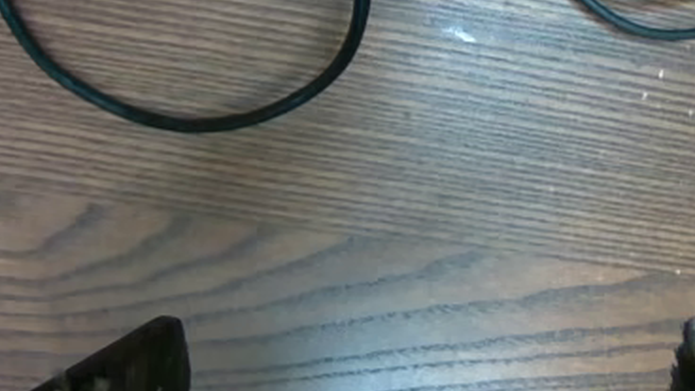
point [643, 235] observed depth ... 23.2 centimetres.
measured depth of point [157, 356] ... 9.3 centimetres.
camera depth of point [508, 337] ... 24.2 centimetres.
